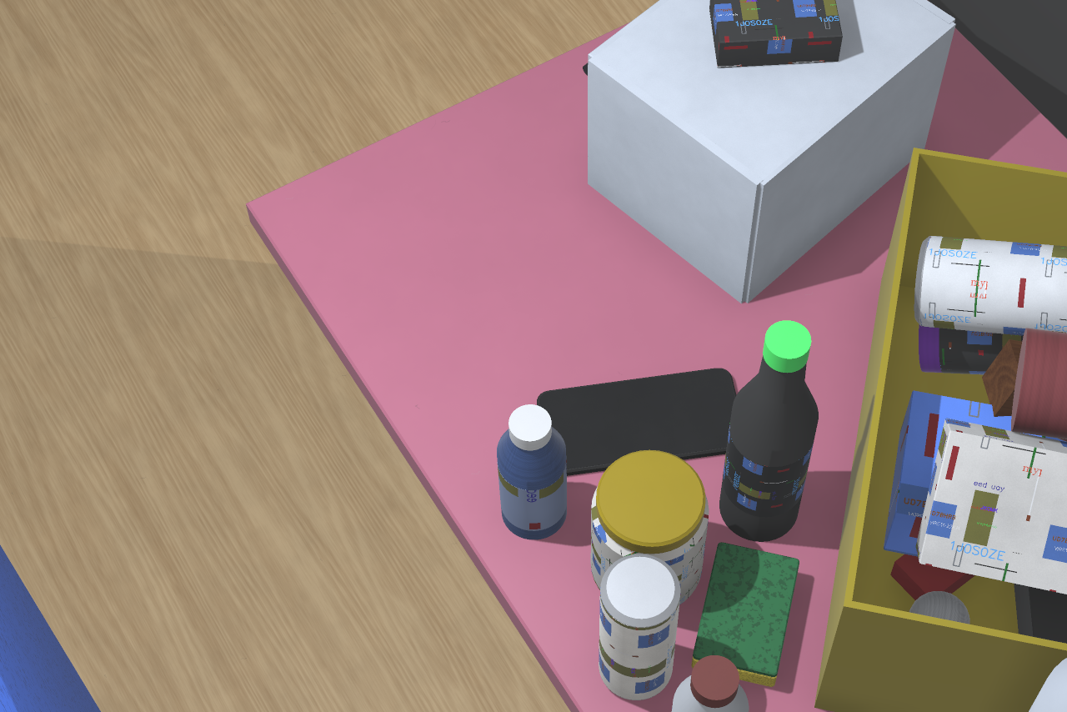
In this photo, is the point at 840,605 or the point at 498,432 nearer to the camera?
the point at 840,605

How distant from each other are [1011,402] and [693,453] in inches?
9.70

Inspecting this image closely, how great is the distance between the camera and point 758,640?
1.275 metres

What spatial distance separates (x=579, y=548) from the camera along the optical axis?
1.345 m

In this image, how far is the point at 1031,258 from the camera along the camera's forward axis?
1258mm

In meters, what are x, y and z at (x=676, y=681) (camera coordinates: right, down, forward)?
(0.103, 0.234, 1.286)

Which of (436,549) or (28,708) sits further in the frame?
(436,549)

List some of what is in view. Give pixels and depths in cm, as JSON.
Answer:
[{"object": "bottle", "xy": [770, 439], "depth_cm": 122.4}, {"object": "phone", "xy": [643, 418], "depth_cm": 139.6}]

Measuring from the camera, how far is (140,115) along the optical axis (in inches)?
101.71

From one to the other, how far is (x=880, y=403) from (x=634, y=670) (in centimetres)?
24.8

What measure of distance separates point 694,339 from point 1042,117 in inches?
15.24

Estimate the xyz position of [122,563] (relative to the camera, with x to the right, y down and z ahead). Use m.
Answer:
(-0.504, 0.254, 2.195)

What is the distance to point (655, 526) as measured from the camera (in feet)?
4.036

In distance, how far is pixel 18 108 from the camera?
2596mm

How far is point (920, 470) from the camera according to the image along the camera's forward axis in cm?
125.5

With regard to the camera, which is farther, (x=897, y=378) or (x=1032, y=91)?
(x=1032, y=91)

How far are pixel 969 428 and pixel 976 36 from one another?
64.7cm

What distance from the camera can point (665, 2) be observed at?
1.447 meters
